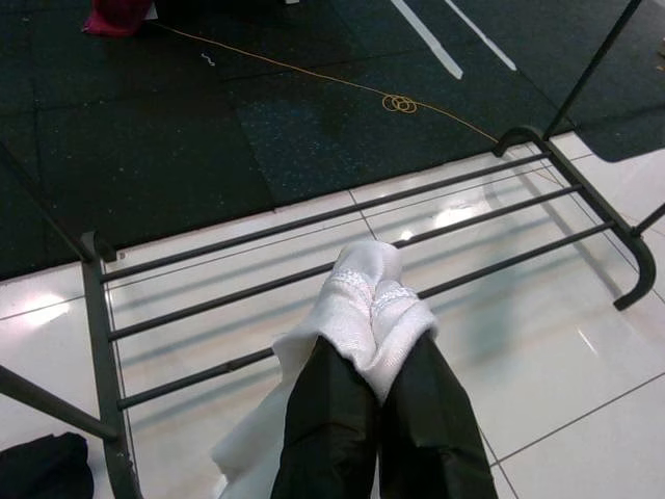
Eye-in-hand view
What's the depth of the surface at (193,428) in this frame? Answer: Roughly 67.9 cm.
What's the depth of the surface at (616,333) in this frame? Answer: Roughly 86.2 cm.
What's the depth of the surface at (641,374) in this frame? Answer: Roughly 81.9 cm.
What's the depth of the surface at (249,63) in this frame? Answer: Roughly 116.0 cm.
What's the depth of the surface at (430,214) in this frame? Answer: Roughly 97.2 cm.
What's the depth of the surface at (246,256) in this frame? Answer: Roughly 86.2 cm.
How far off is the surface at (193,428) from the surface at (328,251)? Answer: Roughly 41.6 cm.
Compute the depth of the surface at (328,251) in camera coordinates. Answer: Roughly 89.0 cm.
